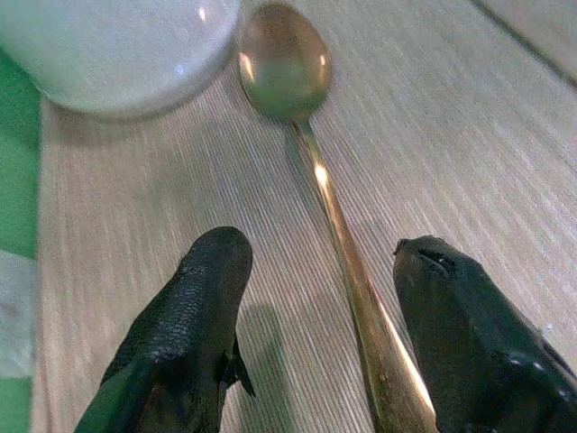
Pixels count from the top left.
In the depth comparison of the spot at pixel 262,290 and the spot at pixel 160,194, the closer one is the spot at pixel 262,290.
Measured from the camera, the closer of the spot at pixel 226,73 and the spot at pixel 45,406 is the spot at pixel 45,406.
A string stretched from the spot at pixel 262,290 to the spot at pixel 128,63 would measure 4.3in.
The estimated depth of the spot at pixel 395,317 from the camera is 5.1in.
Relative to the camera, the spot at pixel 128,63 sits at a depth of 6.1in.
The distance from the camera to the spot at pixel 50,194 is 6.9in.
